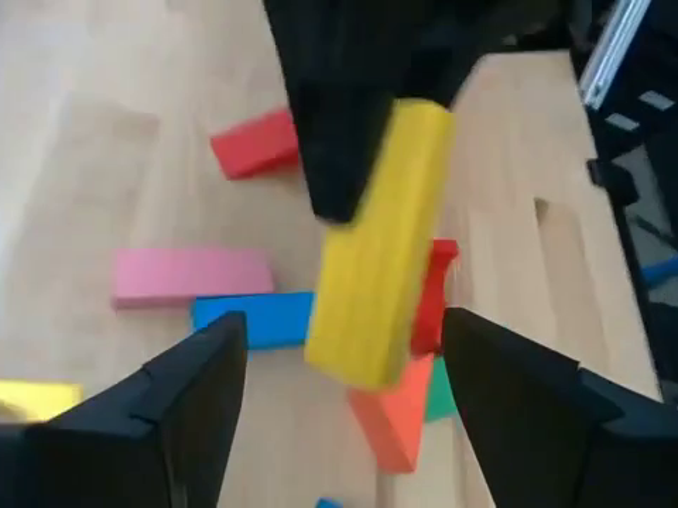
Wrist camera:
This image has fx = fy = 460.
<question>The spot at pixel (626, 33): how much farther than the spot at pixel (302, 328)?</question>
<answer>Around 23.8cm.</answer>
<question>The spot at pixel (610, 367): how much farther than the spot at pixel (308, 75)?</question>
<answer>Around 22.7cm.</answer>
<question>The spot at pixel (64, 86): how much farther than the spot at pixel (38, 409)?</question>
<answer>Around 8.6cm.</answer>
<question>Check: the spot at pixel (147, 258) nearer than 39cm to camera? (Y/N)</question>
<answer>Y.</answer>
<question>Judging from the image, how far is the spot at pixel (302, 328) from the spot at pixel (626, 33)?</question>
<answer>Around 45.6cm.</answer>
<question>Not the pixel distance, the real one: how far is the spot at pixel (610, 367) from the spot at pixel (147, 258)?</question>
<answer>Around 31.9cm.</answer>
